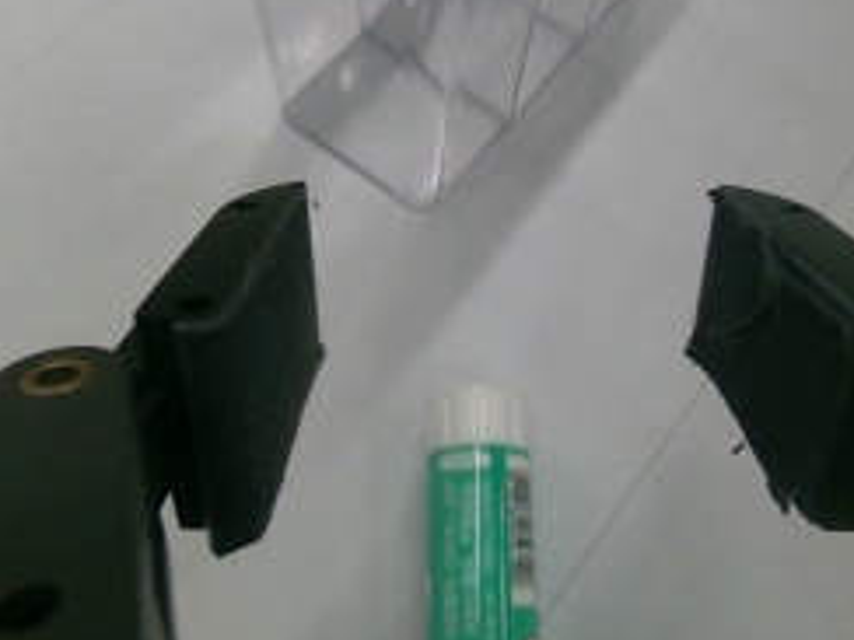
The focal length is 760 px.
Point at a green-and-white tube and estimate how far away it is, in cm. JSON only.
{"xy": [481, 550], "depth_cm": 16.4}
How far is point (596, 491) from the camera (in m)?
0.194
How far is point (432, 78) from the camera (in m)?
0.176
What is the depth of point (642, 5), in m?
0.257
